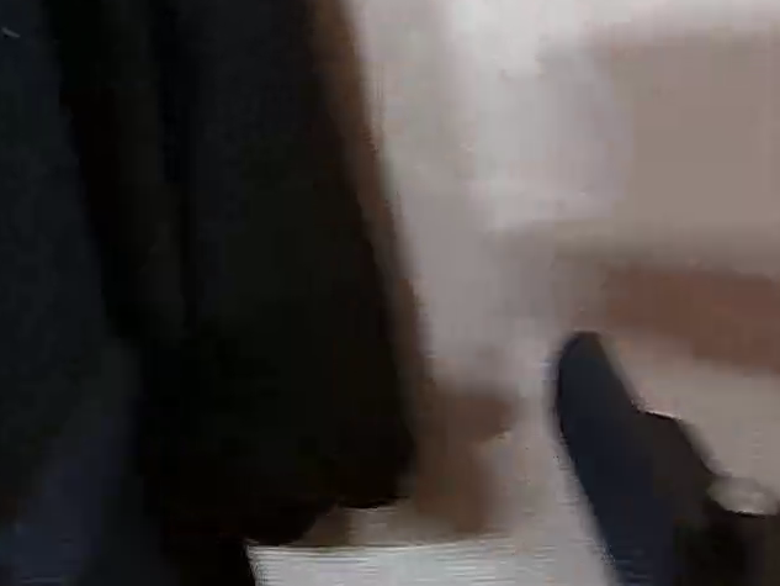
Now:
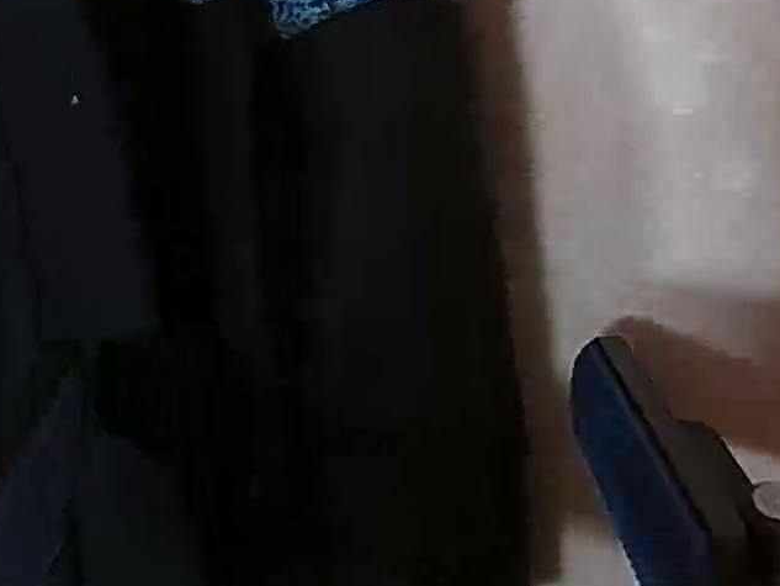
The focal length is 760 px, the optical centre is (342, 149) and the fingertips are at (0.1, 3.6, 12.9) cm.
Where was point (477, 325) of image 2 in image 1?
[339, 209]
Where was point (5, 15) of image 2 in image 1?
out of view
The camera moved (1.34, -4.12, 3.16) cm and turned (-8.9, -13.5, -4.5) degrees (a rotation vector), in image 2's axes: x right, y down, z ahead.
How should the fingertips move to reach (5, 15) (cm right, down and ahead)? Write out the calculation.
Match in image 1: out of view, so can't triangulate
Depth by eye ≈ 12.0 cm
Right of the camera ≈ -5.8 cm
Down from the camera ≈ -2.3 cm
From the fingertips = (right, down, depth) − fingertips = (-5.8, -2.3, 12.0) − (0.1, 3.6, 12.9) = (-5.9, -5.9, -0.9) cm
Between the fingers? no
